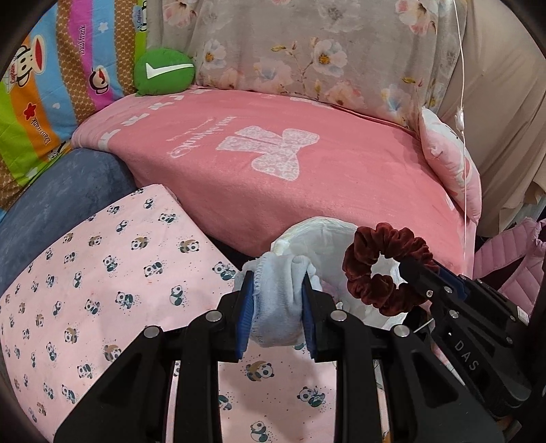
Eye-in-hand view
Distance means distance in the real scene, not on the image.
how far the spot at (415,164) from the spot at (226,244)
approx 64.5 cm
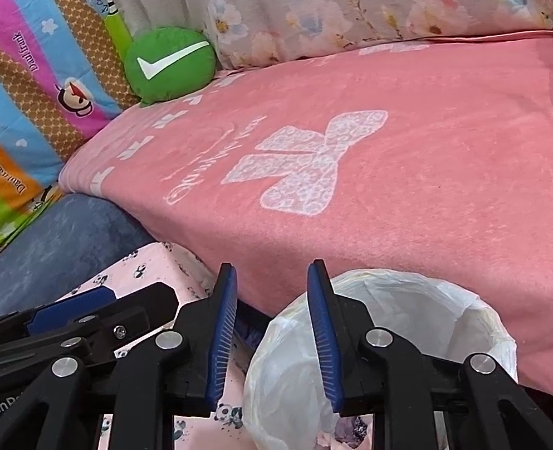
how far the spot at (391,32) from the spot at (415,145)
approx 52.6 cm
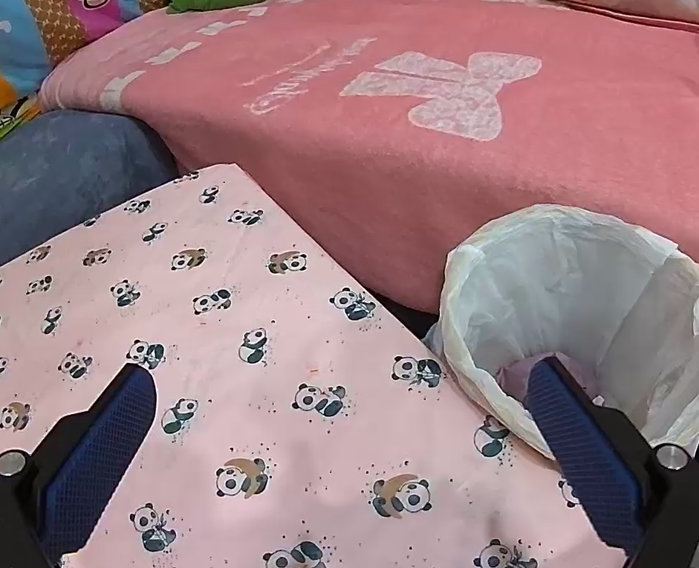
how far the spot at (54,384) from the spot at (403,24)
approx 77.7 cm
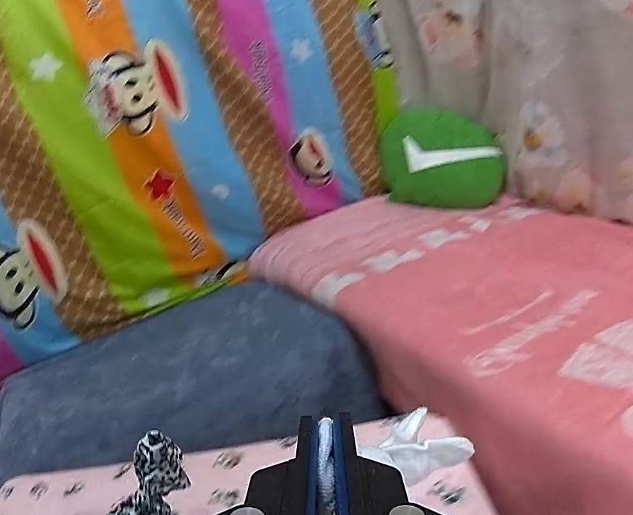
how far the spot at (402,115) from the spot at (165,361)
approx 92.2 cm
